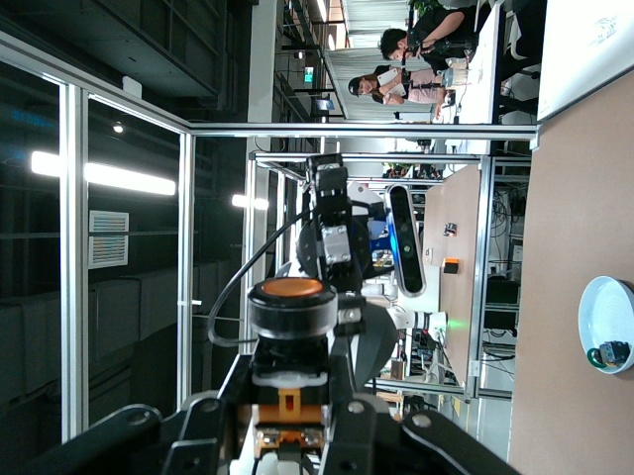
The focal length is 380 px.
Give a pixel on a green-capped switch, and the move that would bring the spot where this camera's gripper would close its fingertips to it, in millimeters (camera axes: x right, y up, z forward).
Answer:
[608, 353], offset (549, -154, 542)

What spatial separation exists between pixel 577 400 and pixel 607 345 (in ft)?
0.704

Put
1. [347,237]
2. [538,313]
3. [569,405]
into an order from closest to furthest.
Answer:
[347,237] < [569,405] < [538,313]

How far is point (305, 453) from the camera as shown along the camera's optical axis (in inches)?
5.76

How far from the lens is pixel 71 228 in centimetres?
89.1

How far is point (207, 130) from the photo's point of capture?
4.407 feet

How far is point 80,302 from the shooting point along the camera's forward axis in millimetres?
909

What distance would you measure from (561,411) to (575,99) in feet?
2.507

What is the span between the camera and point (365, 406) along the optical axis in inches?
4.59

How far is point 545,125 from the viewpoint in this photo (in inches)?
44.05

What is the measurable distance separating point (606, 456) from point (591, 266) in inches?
14.65

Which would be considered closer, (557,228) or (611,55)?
(611,55)

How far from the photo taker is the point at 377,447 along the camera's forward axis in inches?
4.15

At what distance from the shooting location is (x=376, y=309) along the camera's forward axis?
0.333 metres

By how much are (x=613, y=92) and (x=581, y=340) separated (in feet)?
1.757

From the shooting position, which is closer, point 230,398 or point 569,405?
point 230,398

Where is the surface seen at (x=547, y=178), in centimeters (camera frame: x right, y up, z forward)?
(65.0, 17.3, 108.5)

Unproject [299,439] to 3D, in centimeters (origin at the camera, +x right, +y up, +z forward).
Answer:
(-0.8, -7.6, 14.4)
